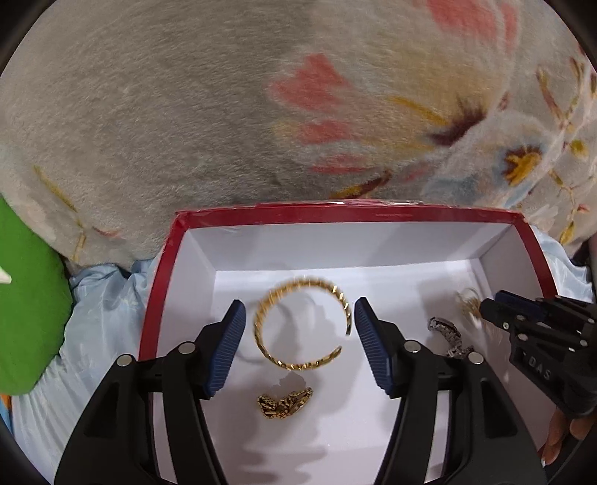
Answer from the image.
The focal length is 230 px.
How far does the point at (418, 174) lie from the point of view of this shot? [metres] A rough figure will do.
Roughly 0.17 m from the viewpoint.
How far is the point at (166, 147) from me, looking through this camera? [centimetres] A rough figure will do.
The point at (166, 147) sits about 13 cm away.
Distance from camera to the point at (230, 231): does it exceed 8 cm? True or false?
true
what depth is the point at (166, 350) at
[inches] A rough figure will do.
Looks like 5 in.
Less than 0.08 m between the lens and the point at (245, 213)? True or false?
false
